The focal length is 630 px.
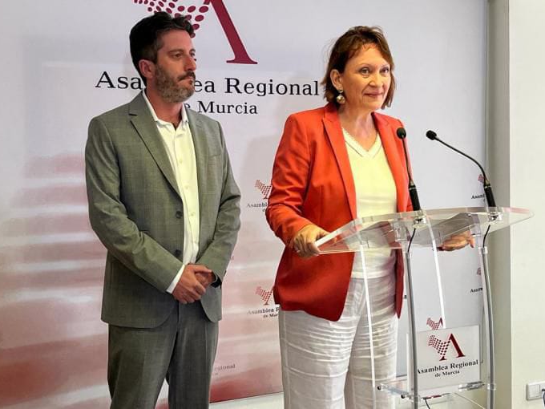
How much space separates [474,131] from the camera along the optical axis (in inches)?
137

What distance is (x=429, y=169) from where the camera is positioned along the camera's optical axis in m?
3.37

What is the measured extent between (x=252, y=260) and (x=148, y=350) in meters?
0.93

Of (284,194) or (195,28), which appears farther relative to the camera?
(195,28)

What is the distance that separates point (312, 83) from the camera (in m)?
3.09

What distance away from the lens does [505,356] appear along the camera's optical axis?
11.6 ft

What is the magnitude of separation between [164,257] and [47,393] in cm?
103

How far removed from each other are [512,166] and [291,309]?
1934mm

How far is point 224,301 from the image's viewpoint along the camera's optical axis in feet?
9.61

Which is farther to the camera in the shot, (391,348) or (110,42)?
(110,42)

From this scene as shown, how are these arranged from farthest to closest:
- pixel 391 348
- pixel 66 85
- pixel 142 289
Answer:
pixel 66 85, pixel 142 289, pixel 391 348

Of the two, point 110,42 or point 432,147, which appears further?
point 432,147

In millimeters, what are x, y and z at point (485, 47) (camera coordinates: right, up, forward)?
(1181, 869, 3492)

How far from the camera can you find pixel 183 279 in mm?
2097

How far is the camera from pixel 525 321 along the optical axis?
3.50 m

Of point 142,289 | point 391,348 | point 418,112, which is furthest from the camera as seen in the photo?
point 418,112

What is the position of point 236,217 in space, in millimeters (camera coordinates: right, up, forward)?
(-131, -49, 2326)

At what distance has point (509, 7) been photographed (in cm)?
336

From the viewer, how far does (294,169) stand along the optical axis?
6.64 ft

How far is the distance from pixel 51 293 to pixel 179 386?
2.46 feet

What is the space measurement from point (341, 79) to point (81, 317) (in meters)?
1.49

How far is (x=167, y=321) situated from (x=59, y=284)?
0.71m

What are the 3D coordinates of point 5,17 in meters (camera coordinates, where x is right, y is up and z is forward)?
(-1.06, 0.74, 2.52)
